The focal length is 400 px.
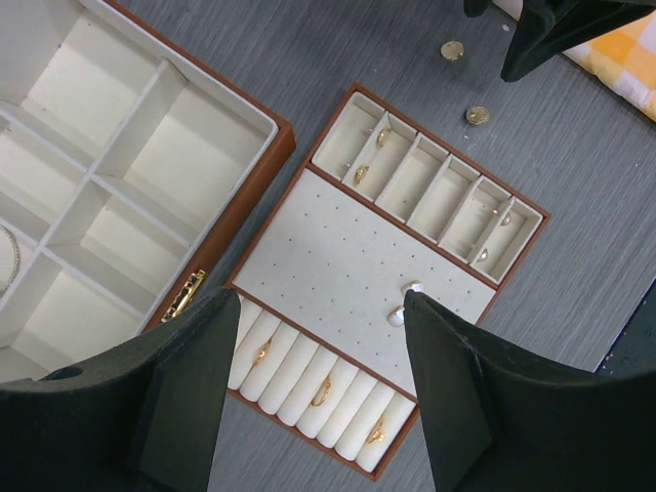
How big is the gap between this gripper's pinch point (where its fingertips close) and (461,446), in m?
0.074

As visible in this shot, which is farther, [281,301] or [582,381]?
[281,301]

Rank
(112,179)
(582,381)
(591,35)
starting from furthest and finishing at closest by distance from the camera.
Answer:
1. (112,179)
2. (591,35)
3. (582,381)

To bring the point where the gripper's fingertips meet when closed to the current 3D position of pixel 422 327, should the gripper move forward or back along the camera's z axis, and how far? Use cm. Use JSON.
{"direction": "back", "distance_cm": 2.9}

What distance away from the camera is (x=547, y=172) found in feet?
0.926

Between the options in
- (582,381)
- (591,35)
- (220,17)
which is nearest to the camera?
(582,381)

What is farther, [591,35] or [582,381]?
[591,35]

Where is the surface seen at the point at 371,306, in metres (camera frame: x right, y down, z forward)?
(0.027, 0.038, 0.260)

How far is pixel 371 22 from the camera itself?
0.900 feet

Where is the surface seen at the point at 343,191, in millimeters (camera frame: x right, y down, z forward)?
(10, -36, 257)

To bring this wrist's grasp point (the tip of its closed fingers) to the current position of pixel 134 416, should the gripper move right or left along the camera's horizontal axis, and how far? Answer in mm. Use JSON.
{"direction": "left", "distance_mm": 30}

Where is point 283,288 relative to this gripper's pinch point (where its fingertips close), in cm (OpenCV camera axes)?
(-2.6, 0.8, 10.8)

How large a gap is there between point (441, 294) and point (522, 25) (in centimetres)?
15.6

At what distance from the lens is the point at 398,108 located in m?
0.277

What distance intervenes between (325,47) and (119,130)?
5.68 inches

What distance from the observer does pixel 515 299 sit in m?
0.286

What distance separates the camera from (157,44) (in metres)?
0.213

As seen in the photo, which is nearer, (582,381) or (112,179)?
(582,381)

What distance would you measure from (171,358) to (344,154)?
0.696 feet

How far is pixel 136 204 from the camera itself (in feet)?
0.780

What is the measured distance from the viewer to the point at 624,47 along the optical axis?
27.3cm

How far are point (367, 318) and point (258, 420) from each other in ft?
0.359

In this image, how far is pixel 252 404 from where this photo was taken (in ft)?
0.853

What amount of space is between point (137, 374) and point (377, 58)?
264mm

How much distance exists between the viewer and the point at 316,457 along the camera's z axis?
0.938 ft

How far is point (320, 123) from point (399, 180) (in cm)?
6.7

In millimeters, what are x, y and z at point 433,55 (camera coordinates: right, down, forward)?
(72, -133, 276)
